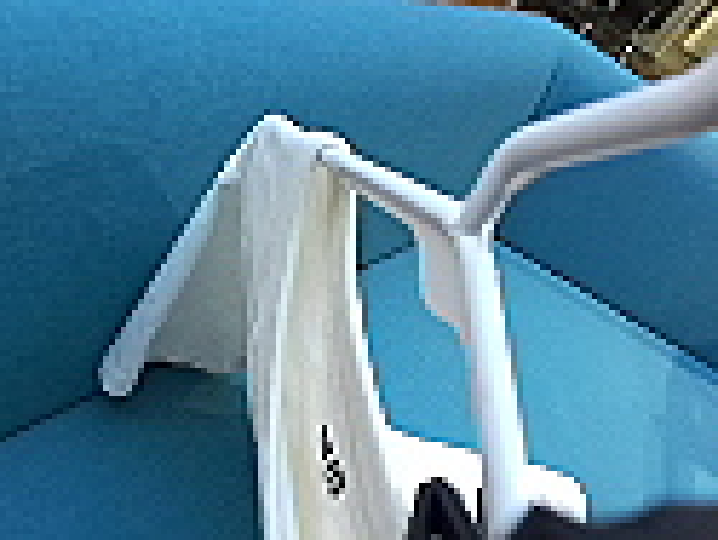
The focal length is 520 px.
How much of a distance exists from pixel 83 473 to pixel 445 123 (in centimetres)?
52.0

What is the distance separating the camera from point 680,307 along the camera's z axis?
3.059 ft

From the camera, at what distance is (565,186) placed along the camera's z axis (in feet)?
2.90

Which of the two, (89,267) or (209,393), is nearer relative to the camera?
(89,267)

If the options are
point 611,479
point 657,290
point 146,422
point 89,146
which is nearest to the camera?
point 89,146

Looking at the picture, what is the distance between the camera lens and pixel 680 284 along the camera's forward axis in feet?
3.00

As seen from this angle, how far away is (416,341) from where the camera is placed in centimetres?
68.6

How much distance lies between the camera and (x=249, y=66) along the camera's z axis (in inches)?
14.71

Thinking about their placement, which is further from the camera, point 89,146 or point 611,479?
point 611,479

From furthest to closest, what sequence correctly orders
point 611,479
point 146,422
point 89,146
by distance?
point 611,479, point 146,422, point 89,146

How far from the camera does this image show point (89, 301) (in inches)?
15.10

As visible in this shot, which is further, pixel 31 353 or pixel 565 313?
pixel 565 313

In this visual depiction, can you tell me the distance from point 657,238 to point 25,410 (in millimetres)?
930

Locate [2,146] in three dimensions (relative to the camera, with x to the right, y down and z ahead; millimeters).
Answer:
(-192, -67, 278)

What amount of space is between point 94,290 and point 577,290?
834 millimetres

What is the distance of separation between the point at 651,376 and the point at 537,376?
277 millimetres

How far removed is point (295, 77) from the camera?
409mm

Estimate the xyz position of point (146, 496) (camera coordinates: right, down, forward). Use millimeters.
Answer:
(-173, 185, 413)

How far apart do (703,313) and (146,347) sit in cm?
94.7

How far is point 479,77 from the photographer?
634 millimetres

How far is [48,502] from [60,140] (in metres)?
0.27

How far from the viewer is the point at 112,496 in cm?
40.3

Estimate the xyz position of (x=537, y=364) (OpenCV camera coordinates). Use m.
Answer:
(0.263, 0.140, 0.754)
